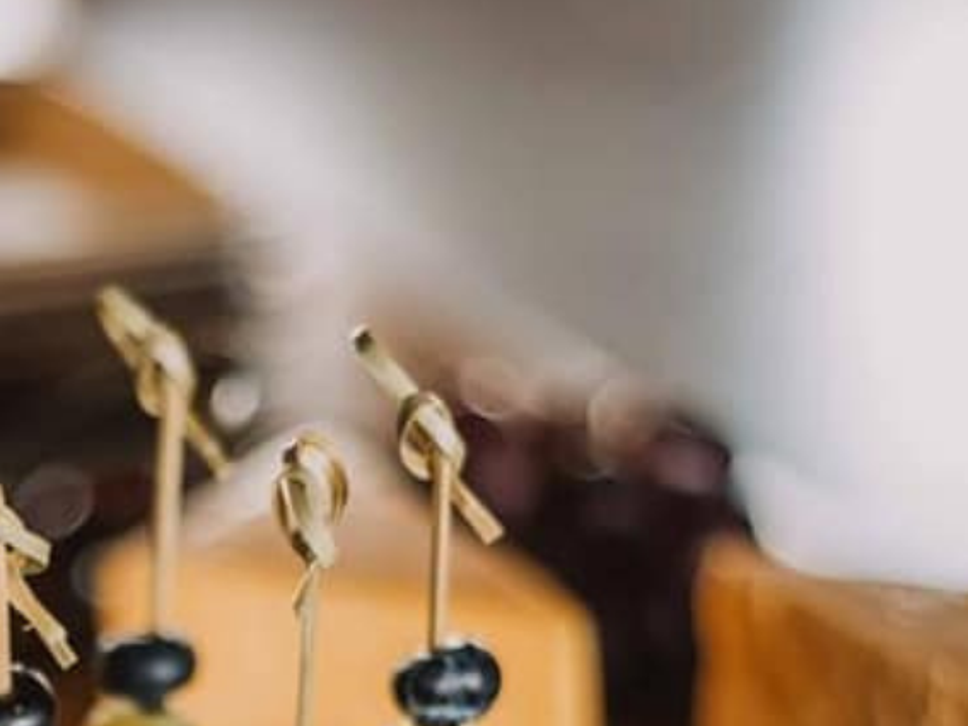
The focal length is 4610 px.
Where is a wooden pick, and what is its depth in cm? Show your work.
Pixel: (171, 419)
Edge pixels: (120, 286), (168, 624)
Size in pixels = sqrt((168 - 120)**2 + (624 - 286)**2) = 341 px
Physical size ~ 5.4 cm
Distance from the camera = focal length * physical size / size in pixels = 4610 * 5.4 / 341 = 73.0 cm
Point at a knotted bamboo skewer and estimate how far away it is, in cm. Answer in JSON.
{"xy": [318, 550], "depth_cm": 65.7}
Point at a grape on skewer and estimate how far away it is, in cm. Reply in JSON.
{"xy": [441, 704], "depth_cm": 70.4}
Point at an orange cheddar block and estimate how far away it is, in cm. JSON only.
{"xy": [371, 649], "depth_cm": 84.5}
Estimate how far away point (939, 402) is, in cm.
110.9
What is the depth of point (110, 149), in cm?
105.4
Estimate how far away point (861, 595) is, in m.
0.832
